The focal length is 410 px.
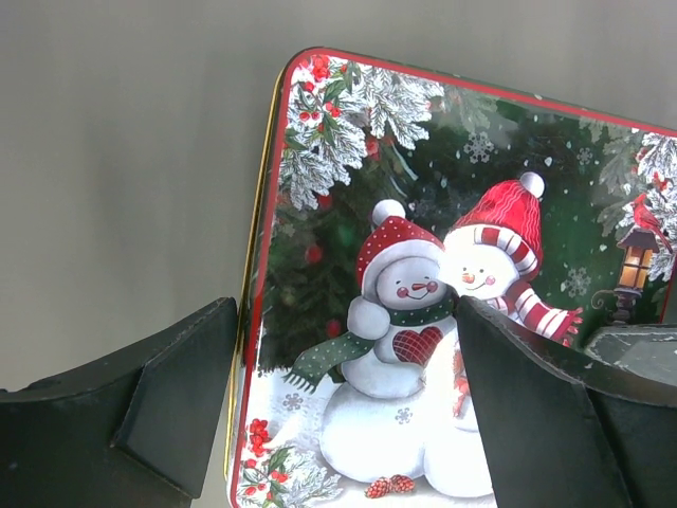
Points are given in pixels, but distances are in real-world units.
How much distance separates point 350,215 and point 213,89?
0.086 m

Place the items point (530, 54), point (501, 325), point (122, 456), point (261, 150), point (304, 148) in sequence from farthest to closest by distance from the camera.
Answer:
point (530, 54), point (261, 150), point (304, 148), point (501, 325), point (122, 456)

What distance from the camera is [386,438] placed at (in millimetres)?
158

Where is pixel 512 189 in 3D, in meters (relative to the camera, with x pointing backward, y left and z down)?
(-0.162, -0.066, -0.026)

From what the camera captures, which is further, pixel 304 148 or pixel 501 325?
pixel 304 148

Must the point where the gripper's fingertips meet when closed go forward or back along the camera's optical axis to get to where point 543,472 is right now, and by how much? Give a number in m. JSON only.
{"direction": "back", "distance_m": 0.068}

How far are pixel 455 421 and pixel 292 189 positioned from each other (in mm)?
111

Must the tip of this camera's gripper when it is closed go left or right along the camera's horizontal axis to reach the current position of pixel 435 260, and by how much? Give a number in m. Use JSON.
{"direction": "right", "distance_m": 0.034}

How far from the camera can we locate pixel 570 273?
174mm

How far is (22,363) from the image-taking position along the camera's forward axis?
0.175m

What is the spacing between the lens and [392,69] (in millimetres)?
147

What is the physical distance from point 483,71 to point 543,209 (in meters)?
0.086

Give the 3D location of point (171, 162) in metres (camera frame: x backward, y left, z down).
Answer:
(-0.178, 0.074, -0.040)

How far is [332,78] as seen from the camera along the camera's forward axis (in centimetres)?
14.3

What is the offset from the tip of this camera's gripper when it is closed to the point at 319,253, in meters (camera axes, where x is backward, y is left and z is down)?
(-0.001, 0.010, -0.020)

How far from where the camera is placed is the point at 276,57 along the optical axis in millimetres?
183

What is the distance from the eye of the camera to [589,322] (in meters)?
0.177

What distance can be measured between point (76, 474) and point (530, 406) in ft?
0.281

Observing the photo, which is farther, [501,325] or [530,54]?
[530,54]

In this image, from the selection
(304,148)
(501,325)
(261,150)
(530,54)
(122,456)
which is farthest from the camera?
(530,54)

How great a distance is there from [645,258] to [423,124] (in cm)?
11.9

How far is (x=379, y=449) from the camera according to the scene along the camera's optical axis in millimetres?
159

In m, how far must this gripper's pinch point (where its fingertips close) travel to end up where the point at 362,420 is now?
0.044

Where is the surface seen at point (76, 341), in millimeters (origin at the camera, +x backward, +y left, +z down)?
(-179, 117, 38)

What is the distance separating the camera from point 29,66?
6.30 inches

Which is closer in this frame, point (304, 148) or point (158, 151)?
point (304, 148)

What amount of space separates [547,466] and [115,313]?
17.4 centimetres
